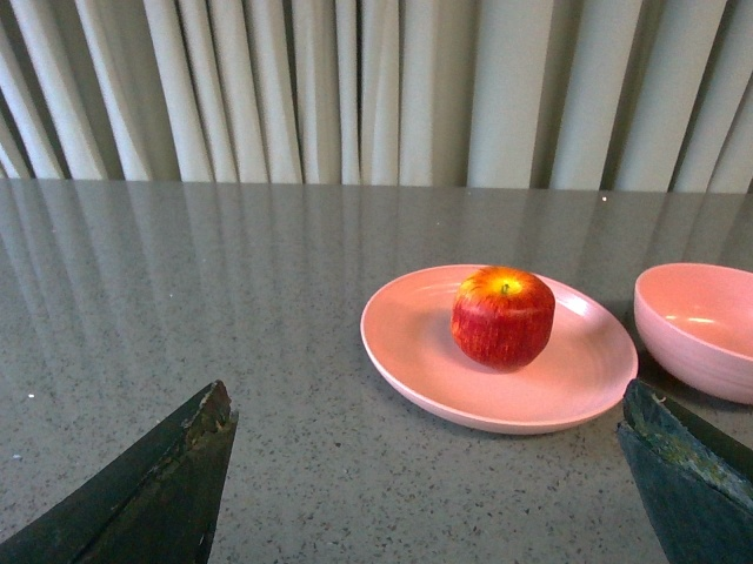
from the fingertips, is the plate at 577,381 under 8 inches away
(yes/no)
no
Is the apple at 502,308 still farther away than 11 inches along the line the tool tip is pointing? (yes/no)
no
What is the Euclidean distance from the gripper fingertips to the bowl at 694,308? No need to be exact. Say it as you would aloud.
fifteen inches
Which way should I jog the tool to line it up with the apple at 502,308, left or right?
right
